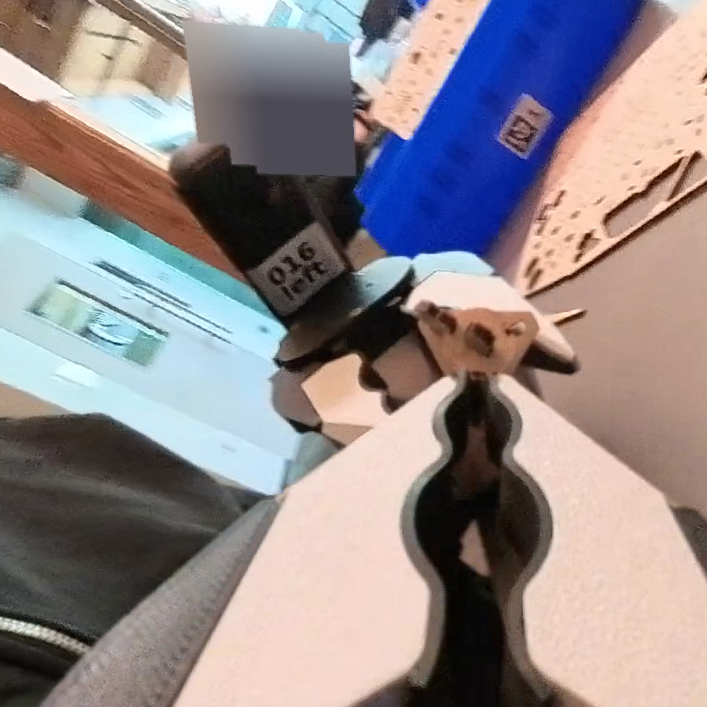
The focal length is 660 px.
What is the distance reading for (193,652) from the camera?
2.90 inches

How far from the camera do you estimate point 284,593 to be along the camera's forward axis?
8.0cm

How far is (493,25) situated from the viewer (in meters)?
0.516

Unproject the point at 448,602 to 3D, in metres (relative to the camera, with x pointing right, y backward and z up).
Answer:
(0.048, -0.306, -0.123)

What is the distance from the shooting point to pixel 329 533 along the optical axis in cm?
8.9

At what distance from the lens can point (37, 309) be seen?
16.222 feet

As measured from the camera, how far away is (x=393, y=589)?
0.256ft

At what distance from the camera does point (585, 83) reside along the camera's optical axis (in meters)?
0.538

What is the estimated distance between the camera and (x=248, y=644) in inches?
2.90

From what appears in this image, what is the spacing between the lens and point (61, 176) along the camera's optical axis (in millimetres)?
2038
